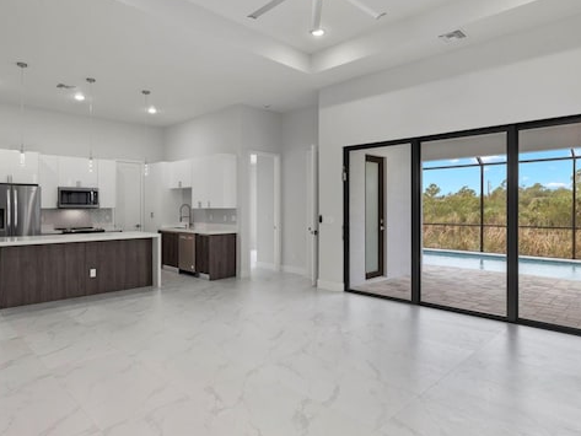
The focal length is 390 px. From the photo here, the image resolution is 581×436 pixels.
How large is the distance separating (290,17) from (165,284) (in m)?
4.41

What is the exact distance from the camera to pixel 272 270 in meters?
7.74

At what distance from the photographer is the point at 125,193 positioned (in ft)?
27.2

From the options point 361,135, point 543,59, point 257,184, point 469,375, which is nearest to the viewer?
point 469,375

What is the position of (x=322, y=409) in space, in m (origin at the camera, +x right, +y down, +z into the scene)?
(0.20, 1.19, 2.45)

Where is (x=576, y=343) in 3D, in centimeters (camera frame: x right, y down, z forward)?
(264, 116, 368)

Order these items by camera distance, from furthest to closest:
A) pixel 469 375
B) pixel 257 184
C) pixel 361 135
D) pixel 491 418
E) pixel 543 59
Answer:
pixel 257 184 > pixel 361 135 > pixel 543 59 > pixel 469 375 > pixel 491 418

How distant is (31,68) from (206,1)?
9.23 feet

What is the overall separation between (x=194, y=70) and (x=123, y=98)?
205cm

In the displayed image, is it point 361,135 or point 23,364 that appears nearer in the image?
point 23,364

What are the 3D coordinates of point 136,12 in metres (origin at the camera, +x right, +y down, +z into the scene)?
(-1.48, -1.97, 3.66)

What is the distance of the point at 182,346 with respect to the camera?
3525mm

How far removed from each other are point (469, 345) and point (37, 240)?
16.8 feet

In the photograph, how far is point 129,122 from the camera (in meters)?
8.32

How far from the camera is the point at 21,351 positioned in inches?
133

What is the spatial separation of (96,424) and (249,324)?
2.06 meters

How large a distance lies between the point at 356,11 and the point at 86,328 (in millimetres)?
4435

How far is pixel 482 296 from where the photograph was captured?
520cm

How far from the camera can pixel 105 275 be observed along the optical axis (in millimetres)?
5509

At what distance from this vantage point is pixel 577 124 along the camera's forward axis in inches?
155

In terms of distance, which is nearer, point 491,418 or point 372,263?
point 491,418

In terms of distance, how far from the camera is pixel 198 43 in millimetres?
4361
